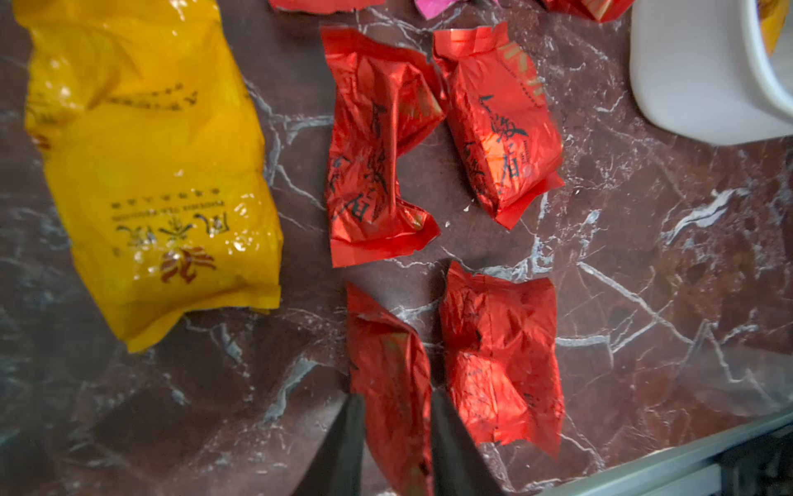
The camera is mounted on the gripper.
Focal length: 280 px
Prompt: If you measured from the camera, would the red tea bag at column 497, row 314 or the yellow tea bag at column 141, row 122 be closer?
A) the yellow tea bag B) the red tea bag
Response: A

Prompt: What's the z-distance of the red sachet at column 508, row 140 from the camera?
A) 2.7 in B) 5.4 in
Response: B

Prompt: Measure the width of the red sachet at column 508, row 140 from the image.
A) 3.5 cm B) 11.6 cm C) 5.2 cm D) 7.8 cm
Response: C

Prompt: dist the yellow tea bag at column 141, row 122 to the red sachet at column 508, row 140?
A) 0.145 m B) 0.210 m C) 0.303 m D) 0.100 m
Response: A

